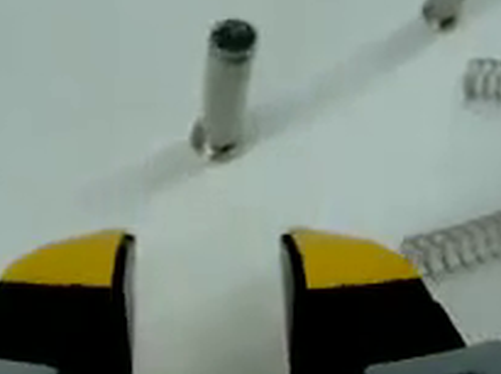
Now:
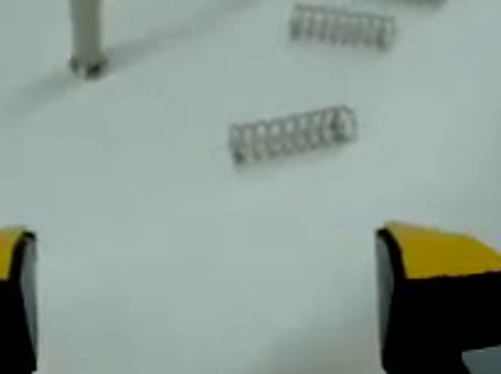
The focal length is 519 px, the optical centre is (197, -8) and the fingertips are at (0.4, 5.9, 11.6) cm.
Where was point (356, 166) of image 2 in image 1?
out of view
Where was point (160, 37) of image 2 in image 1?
[301, 100]
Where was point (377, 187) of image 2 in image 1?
out of view
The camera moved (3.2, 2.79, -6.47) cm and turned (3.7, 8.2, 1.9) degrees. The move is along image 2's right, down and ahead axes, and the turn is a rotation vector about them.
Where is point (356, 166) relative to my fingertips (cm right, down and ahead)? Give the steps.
Match in image 1: out of view, so can't triangulate
Estimated depth ≈ 20.2 cm
Right of the camera ≈ 6.7 cm
Down from the camera ≈ 7.3 cm
From the fingertips = (right, down, depth) - fingertips = (6.7, 7.3, 20.2) - (0.4, 5.9, 11.6) = (6.3, 1.4, 8.6) cm
Between the fingers? no
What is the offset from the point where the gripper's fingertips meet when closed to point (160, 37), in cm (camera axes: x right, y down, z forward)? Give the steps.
Match in image 1: (301, 100)
Lens distortion: small
With the camera's turn undone = (301, 100) rotated by (-3.7, -8.2, -1.9) degrees = (230, 131)
Disparity in y = 131 - 37 = 94 px
Pixels from centre = 131 - (-8) = 139 px
Depth = (focal length · move down - pixels from centre · move ahead) / disparity = (519 · 2.79 - 139 · (-6.47)) / 94 = (1448.01 - (-899.33)) / 94 = 2347.34 / 94 = 25.0 cm
Right of the camera = (x - centre x) · depth / focal length = (160 - 197) · 25.0 / 519 = -1.8 cm
Down from the camera = (y - centre y) · depth / focal length = (37 - (-8)) · 25.0 / 519 = 2.2 cm
From the fingertips = (right, down, depth) - fingertips = (-1.8, 2.2, 25.0) - (0.4, 5.9, 11.6) = (-2.2, -3.7, 13.4) cm
Between the fingers? no
